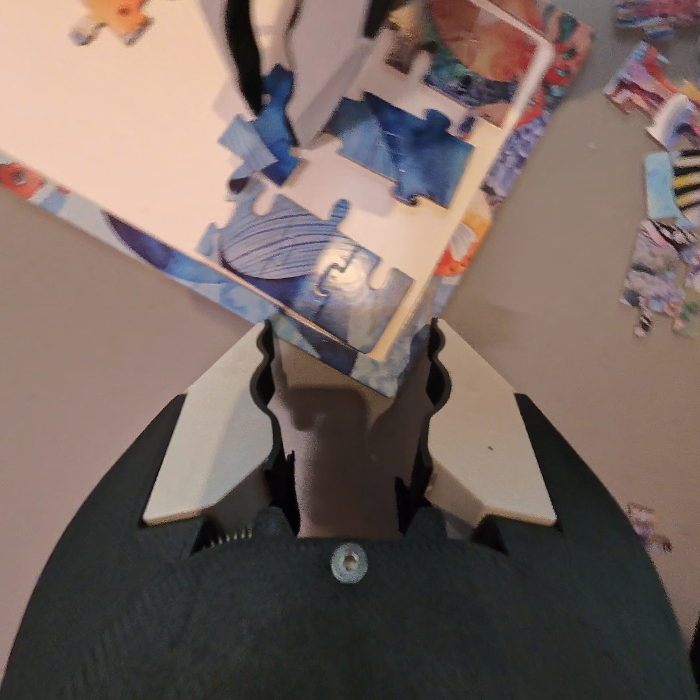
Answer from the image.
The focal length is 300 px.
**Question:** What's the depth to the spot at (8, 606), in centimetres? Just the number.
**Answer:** 15.4

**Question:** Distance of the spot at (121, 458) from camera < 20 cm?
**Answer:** Yes.

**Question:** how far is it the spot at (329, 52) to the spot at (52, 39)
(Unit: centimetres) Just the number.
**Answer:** 15.0

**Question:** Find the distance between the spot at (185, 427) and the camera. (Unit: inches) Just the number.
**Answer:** 3.1

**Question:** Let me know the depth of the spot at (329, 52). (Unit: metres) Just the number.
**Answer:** 0.094

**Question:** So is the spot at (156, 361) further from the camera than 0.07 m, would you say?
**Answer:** Yes.

